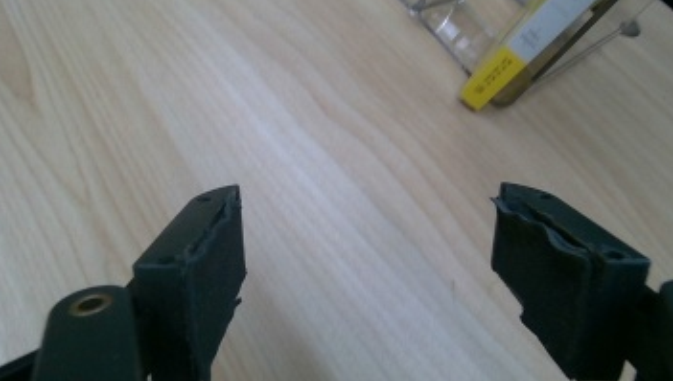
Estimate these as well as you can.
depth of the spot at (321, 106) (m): 0.20
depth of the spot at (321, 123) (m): 0.19
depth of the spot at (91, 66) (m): 0.17
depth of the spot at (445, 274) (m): 0.18
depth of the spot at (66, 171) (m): 0.15
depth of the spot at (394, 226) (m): 0.18
